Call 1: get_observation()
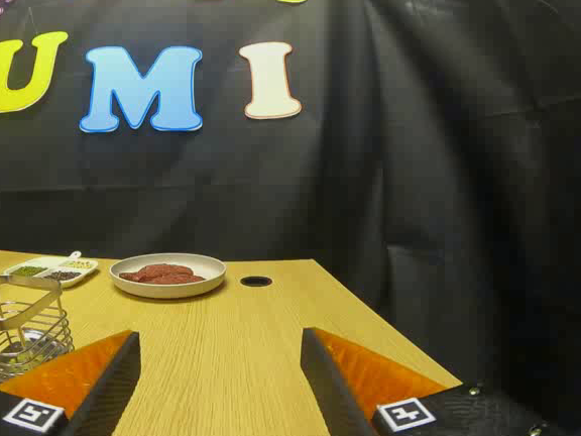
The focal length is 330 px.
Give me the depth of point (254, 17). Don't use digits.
eighty-nine centimetres
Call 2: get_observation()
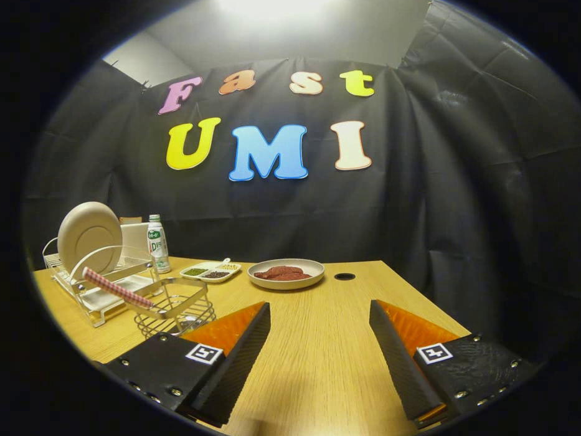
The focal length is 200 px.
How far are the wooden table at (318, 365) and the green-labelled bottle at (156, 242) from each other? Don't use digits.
fifty-eight centimetres
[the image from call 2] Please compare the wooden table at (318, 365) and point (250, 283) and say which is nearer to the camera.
the wooden table at (318, 365)
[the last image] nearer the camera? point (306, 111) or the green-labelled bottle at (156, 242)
the green-labelled bottle at (156, 242)
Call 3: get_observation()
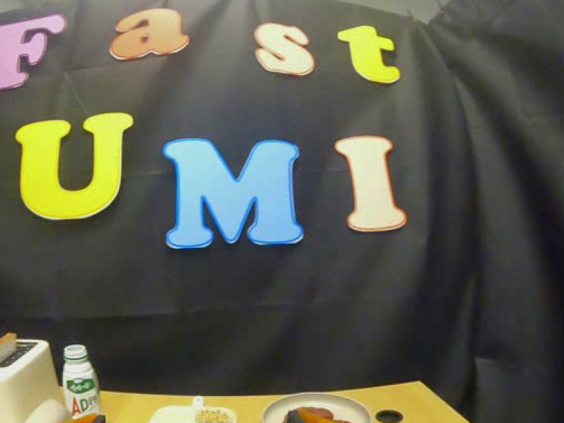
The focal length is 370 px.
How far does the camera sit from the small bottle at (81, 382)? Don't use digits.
forty-two centimetres
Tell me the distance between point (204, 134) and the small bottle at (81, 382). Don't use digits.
seventy-two centimetres
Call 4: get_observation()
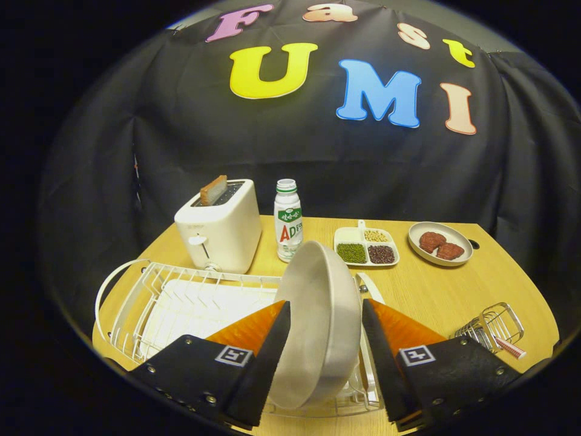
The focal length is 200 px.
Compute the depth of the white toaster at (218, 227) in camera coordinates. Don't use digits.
thirty-two centimetres
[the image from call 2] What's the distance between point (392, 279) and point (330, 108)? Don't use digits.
ninety-four centimetres
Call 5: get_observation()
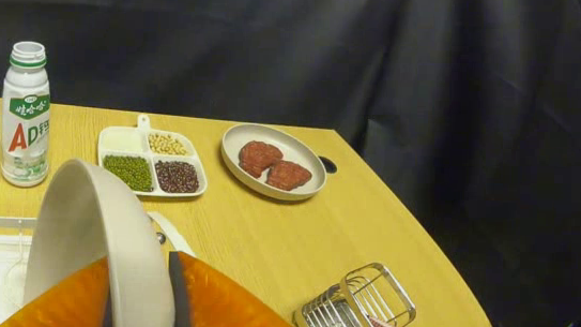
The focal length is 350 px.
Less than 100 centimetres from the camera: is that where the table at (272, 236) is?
yes
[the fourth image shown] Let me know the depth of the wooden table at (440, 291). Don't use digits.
thirty-one centimetres
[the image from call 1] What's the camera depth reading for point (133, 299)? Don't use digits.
forty-three centimetres
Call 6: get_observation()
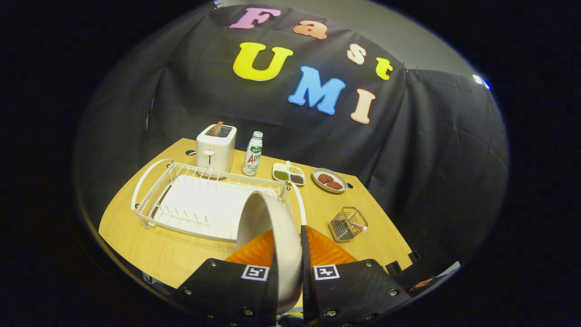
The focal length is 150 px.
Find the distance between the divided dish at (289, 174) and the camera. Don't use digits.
seventy centimetres
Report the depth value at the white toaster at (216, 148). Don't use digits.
forty-two centimetres
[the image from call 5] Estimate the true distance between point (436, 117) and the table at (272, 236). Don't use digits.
seventy-eight centimetres
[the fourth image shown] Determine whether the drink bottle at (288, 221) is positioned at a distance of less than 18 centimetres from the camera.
no
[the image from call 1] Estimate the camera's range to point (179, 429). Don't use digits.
seventeen centimetres
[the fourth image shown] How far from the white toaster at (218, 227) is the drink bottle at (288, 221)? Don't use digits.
thirteen centimetres
